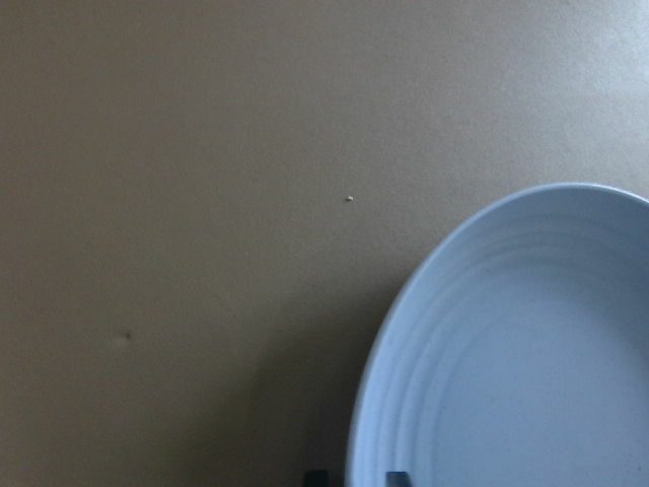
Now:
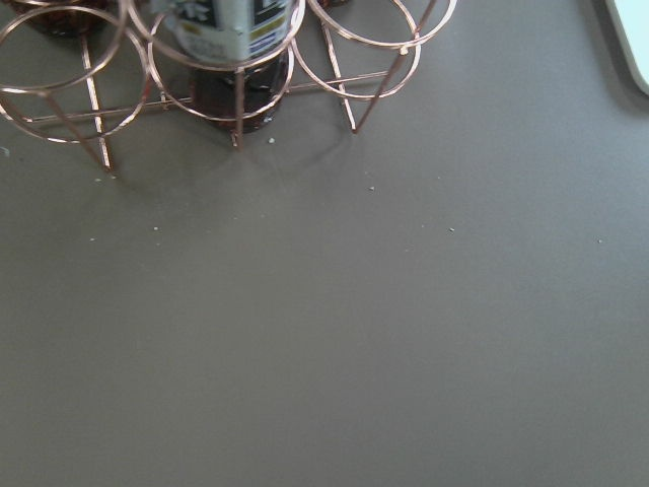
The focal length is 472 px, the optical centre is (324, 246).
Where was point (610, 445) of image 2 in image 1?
out of view
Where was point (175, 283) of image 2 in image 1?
out of view
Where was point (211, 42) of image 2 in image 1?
out of view
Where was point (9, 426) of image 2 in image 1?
out of view
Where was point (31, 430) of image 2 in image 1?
out of view
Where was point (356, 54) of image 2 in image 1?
out of view
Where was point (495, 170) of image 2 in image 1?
out of view
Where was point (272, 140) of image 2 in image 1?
out of view
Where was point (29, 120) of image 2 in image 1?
out of view
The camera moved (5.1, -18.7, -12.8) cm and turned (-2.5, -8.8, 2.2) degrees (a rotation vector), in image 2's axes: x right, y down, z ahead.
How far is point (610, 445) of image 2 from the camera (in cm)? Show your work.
In image 1: out of view, so can't triangulate
Depth by eye ≈ 35.4 cm
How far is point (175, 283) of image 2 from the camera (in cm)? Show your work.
In image 1: out of view, so can't triangulate
Depth by eye ≈ 31.6 cm
